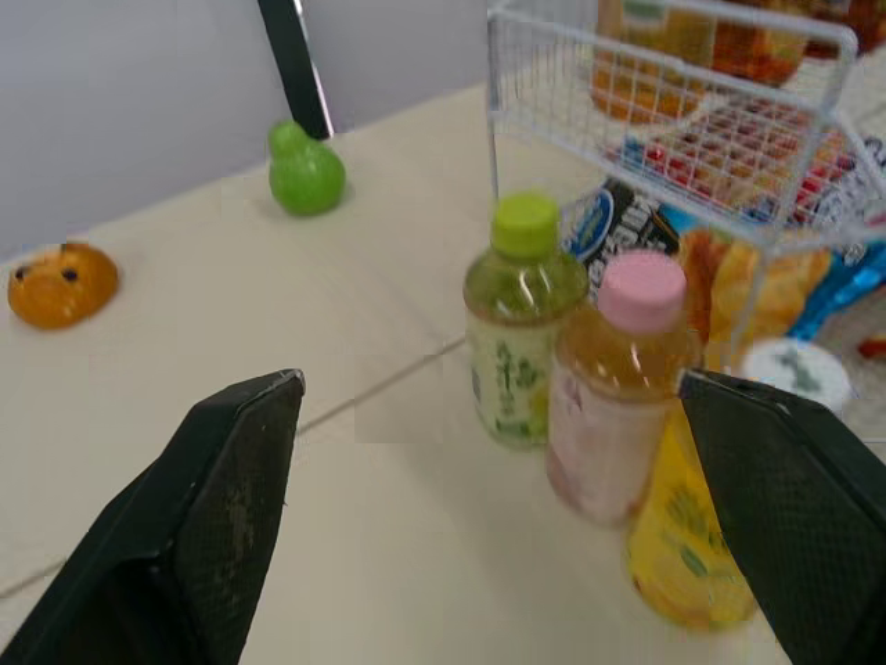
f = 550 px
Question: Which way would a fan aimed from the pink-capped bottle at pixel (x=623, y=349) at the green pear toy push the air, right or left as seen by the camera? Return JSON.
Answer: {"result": "left"}

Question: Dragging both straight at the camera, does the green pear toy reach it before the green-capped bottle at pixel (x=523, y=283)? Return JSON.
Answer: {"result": "no"}

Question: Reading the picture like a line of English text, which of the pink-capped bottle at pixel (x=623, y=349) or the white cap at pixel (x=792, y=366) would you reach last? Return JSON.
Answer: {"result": "the white cap"}

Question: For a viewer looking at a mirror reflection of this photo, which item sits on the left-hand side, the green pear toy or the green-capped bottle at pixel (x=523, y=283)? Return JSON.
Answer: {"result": "the green-capped bottle"}

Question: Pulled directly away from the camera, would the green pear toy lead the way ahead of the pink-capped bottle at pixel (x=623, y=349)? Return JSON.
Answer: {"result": "yes"}

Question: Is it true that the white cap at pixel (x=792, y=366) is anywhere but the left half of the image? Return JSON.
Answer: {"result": "yes"}

